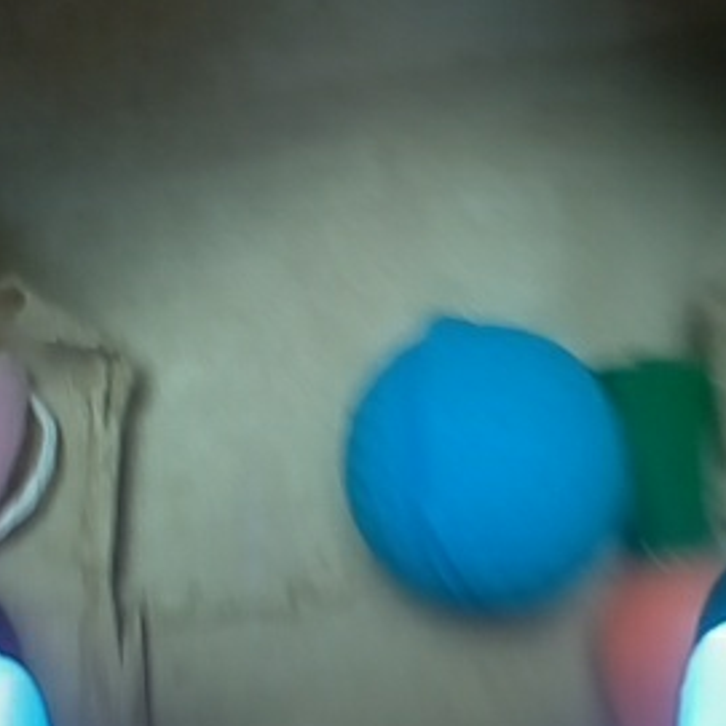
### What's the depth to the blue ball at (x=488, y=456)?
11.3 centimetres

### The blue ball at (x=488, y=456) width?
3.7 centimetres

